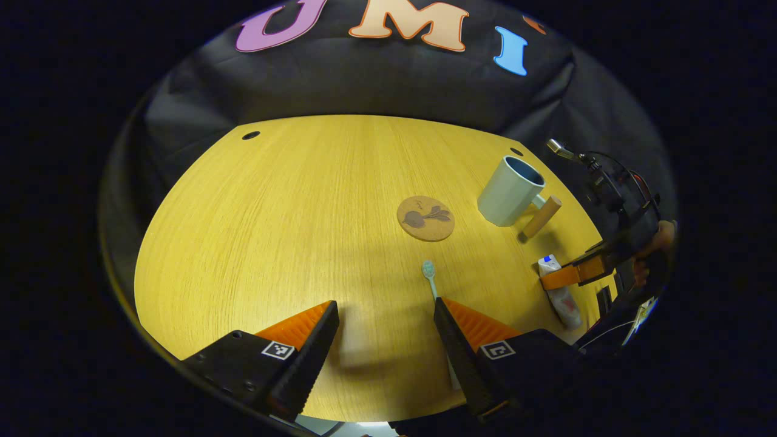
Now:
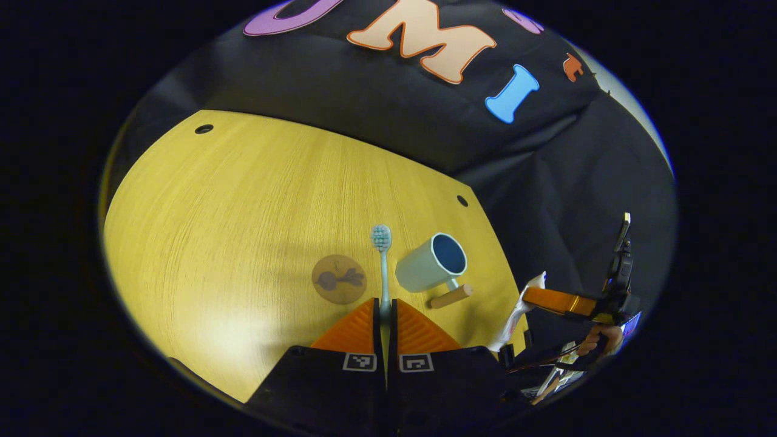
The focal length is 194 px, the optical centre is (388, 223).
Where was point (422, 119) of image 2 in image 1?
[450, 86]
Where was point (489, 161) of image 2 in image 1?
[525, 114]
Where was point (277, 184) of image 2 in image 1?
[342, 154]
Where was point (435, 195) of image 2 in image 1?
[490, 148]
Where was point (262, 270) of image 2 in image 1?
[345, 217]
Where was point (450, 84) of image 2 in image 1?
[458, 52]
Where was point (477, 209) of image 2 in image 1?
[533, 158]
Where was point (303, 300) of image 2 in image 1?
[393, 239]
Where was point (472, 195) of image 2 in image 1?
[524, 148]
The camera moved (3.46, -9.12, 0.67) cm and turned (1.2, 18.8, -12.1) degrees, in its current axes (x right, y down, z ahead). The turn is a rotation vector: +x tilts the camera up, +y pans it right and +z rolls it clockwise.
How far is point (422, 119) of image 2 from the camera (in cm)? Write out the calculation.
In image 1: (450, 86)
Lens distortion: too large to triangulate
Depth by eye ≈ 51.1 cm
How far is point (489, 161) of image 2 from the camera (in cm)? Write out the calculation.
In image 1: (525, 114)
Lens distortion: too large to triangulate
Depth by eye ≈ 68.8 cm
